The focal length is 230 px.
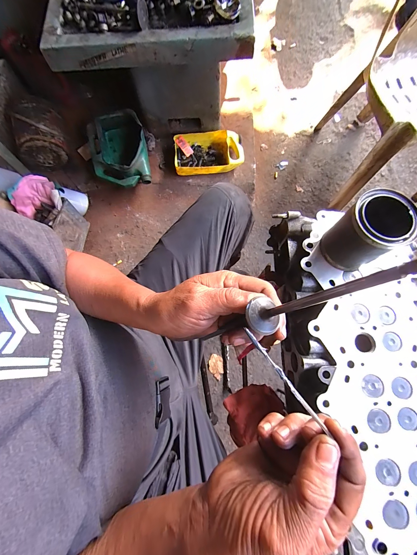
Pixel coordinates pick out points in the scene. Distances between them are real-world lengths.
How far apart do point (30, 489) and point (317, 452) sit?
209 millimetres

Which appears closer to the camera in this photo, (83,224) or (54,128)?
(83,224)

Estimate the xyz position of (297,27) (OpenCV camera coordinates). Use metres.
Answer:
(0.528, -1.482, 1.386)

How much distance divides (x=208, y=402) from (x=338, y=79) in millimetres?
1670

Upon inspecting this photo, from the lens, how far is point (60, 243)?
0.327 m

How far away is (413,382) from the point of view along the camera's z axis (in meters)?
0.342

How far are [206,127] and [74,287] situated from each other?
3.282 ft

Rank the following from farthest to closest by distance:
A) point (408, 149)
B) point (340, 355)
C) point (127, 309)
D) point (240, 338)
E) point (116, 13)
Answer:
point (408, 149) > point (116, 13) > point (340, 355) > point (127, 309) > point (240, 338)

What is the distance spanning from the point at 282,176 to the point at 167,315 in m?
1.082

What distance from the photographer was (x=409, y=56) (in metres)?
0.795

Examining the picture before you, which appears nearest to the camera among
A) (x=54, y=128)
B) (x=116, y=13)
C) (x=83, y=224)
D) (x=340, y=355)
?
(x=340, y=355)

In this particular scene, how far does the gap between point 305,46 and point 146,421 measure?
1941mm

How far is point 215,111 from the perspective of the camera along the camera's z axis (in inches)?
37.52

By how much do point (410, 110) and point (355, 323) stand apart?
82.5cm

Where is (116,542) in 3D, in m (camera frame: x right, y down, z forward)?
(-0.088, 0.254, 0.225)

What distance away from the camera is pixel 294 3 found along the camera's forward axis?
1471 mm

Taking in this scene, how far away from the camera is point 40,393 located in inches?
8.00

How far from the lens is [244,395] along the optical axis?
0.444 metres

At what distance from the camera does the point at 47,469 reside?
0.189 meters

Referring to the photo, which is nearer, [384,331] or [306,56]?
[384,331]

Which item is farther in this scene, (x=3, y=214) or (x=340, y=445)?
(x=3, y=214)

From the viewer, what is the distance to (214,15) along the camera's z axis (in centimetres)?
43.1

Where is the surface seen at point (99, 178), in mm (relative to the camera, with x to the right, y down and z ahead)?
(-468, -426, 1004)
